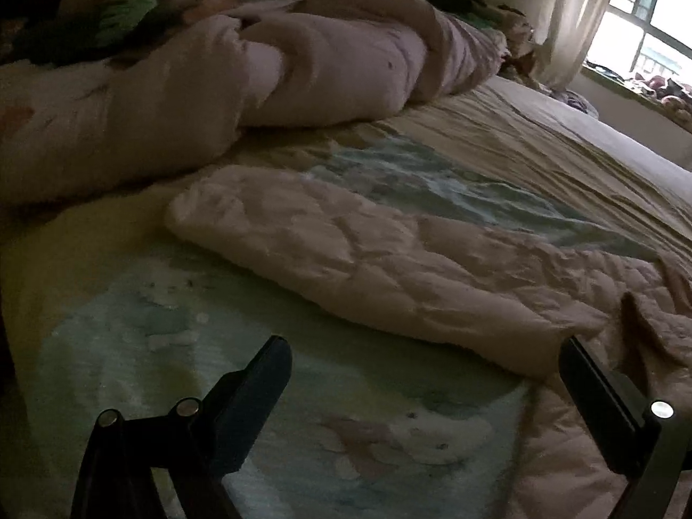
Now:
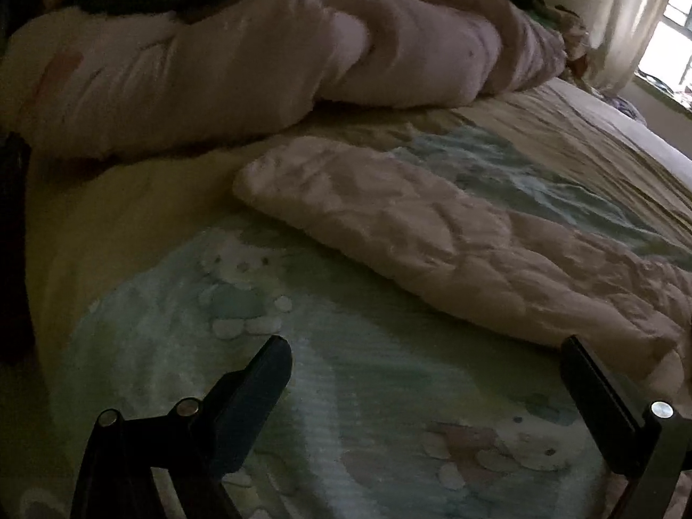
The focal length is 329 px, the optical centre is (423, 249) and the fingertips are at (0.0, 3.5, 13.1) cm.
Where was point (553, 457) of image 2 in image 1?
[445, 452]
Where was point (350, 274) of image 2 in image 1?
[259, 289]
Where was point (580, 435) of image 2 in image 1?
[479, 429]
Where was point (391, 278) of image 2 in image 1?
[294, 290]
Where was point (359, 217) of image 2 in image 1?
[263, 237]
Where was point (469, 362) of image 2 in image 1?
[364, 362]
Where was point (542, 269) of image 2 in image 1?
[438, 269]
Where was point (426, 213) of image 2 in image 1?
[325, 227]
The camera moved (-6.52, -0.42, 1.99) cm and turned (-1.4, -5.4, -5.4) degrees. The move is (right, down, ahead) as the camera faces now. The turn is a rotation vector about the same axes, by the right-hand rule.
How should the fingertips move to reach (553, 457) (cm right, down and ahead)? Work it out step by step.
Same point in image 1: (445, 452)
Lens distortion: too large to triangulate
Depth by eye ≈ 17.7 cm
Right of the camera ≈ 8.8 cm
Down from the camera ≈ 14.1 cm
Offset = (right, down, depth) − fingertips = (8.8, 14.1, 17.7) − (0.0, 3.5, 13.1) = (8.8, 10.6, 4.6) cm
Between the fingers? no
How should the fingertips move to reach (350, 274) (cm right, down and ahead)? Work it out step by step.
Same point in image 1: (259, 289)
Lens distortion: too large to triangulate
Depth by eye ≈ 26.5 cm
Right of the camera = (x − centre x) × depth / focal length = (350 − 423) × 26.5 / 329 = -5.9 cm
Down from the camera = (y − centre y) × depth / focal length = (274 − 249) × 26.5 / 329 = 2.0 cm
Offset = (right, down, depth) − fingertips = (-5.9, 2.0, 26.5) − (0.0, 3.5, 13.1) = (-5.9, -1.5, 13.4) cm
Between the fingers? no
